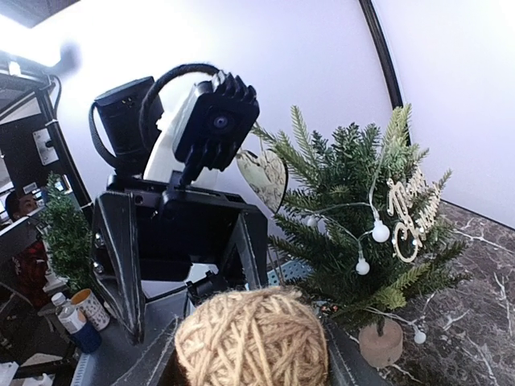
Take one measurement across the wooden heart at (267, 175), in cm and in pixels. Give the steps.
True span ≈ 6.2 cm
Edge pixels: (248, 150), (284, 196)
Span in pixels = sqrt((284 - 248)^2 + (196 - 150)^2) = 58 px
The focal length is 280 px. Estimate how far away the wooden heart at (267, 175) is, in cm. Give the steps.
Distance = focal length * true span / span in pixels = 280 * 6.2 / 58 = 29.9 cm
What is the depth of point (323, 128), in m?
0.79
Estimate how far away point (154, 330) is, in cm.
65.7
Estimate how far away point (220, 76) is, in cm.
13.3
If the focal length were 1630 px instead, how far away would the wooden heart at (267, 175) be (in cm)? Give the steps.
Distance = focal length * true span / span in pixels = 1630 * 6.2 / 58 = 174.2 cm
